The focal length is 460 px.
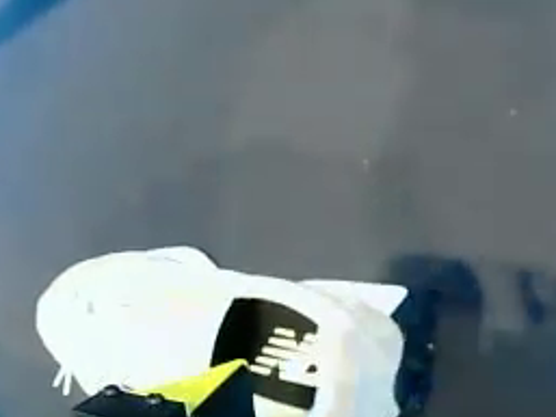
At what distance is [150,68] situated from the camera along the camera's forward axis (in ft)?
1.32

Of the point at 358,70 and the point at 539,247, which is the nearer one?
the point at 539,247

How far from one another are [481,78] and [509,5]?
70 mm

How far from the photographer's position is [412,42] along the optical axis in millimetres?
306

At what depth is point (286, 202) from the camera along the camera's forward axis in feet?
1.04

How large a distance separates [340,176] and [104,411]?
246mm

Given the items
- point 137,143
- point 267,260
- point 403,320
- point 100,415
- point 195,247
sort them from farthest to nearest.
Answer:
point 137,143
point 195,247
point 267,260
point 403,320
point 100,415

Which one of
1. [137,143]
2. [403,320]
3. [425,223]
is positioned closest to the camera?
[403,320]

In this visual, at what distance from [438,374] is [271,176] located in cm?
17.5

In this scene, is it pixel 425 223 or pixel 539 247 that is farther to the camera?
pixel 425 223

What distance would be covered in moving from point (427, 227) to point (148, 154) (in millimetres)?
237

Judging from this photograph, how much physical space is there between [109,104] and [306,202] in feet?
0.76

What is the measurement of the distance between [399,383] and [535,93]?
0.685ft

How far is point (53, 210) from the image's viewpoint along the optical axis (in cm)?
41.9

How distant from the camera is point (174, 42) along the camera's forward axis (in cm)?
39.9

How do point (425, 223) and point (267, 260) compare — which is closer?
point (425, 223)

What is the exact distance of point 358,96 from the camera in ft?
1.03

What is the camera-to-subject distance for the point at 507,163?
0.859 ft

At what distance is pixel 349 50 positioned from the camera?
1.064ft

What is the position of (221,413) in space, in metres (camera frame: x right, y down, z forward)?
(-0.016, 0.048, 0.101)

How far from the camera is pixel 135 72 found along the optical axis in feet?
1.35

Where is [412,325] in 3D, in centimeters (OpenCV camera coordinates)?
(7.0, 6.3, 23.2)

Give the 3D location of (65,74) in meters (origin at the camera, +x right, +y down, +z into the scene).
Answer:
(-0.248, -0.141, 0.461)
